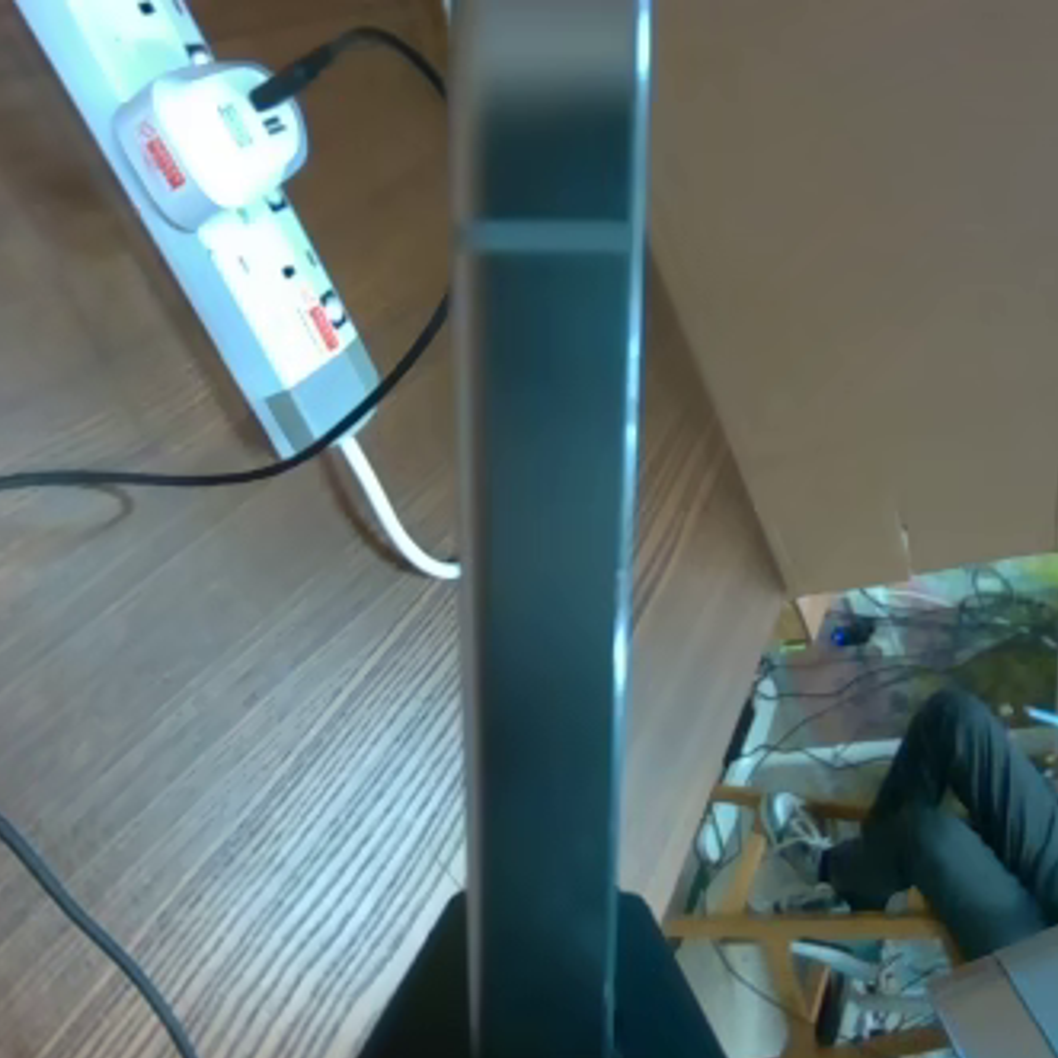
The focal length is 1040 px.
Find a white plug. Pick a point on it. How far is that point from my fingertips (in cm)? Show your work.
Where the fingertips would meet: at (540, 945), depth ≈ 9.5 cm
White plug: at (212, 148), depth ≈ 37.0 cm
Forward = object depth - fingertip depth = 37.0 - 9.5 = 27.5 cm
Right of the fingertips ≈ -12.0 cm
Down from the fingertips ≈ -18.8 cm
Distance = √(forward² + right² + down²) = √(27.5² + (-12.0)² + (-18.8)²) = 35.4 cm
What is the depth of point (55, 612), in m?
0.353
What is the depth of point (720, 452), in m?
0.832
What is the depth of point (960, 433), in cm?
76.5
